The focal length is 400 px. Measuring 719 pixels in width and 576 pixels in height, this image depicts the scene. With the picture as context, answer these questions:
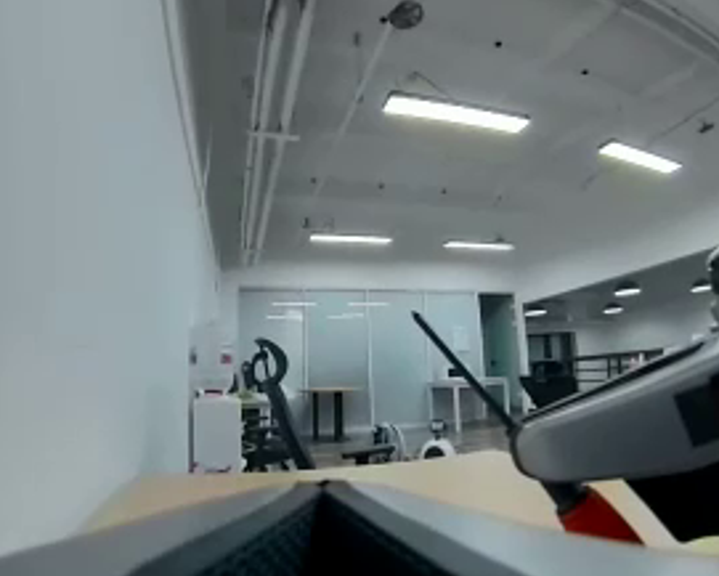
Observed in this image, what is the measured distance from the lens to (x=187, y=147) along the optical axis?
1.74 meters

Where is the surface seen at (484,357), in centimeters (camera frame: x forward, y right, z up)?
(578.6, 184.0, -100.8)

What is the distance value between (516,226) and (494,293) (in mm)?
1110

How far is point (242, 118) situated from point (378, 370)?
3620mm

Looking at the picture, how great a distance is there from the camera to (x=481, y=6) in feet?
8.24

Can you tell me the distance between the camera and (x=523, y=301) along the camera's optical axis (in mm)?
5730

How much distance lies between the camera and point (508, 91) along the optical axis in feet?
11.51

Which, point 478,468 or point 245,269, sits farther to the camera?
point 245,269

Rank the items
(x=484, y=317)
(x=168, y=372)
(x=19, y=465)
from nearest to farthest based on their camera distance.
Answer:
(x=19, y=465) → (x=168, y=372) → (x=484, y=317)

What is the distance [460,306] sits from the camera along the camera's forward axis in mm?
5751

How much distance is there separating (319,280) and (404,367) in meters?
1.70

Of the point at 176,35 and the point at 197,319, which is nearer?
the point at 176,35

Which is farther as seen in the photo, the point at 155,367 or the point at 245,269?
the point at 245,269

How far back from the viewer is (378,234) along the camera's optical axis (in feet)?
18.33

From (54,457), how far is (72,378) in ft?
0.46

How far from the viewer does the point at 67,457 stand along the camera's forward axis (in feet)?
1.66

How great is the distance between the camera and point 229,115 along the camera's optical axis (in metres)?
3.47

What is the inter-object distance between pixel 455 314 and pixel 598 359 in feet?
7.91

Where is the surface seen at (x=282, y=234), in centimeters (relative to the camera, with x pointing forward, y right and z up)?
(536.1, -104.4, 73.1)

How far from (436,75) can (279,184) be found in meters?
2.58

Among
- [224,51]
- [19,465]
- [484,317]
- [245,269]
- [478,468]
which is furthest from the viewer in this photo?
[484,317]

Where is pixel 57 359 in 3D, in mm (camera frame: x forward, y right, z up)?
(497, -451, -109)

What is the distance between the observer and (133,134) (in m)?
0.87
